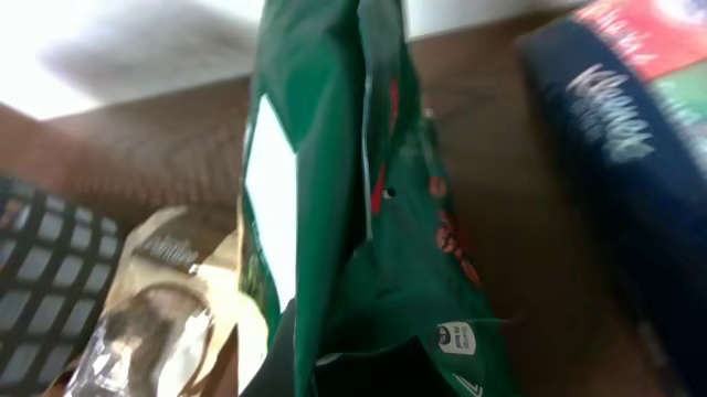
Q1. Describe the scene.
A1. A shiny green package stands in the middle of a dark brown surface, seen from close up. To its left are a beige and clear packet and a dark item with a grid of holes, and to its right is a dark blue package with white lettering. The background is blurry, with a bright white area at the top.

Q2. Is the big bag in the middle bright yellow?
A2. No, it's green.

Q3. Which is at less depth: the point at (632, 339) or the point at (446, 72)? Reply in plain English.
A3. When the point at (632, 339) and the point at (446, 72) are compared by distance to the camera, the closer is the point at (632, 339).

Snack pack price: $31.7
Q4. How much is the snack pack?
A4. $31.7

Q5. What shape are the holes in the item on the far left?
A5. Roughly rectangular

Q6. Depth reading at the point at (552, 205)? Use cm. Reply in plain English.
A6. The image puts the point at (552, 205) at a depth of 17.9 centimetres.

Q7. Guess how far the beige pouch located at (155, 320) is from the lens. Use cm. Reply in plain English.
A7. By my estimate, the beige pouch located at (155, 320) is 26.4 centimetres from the camera.

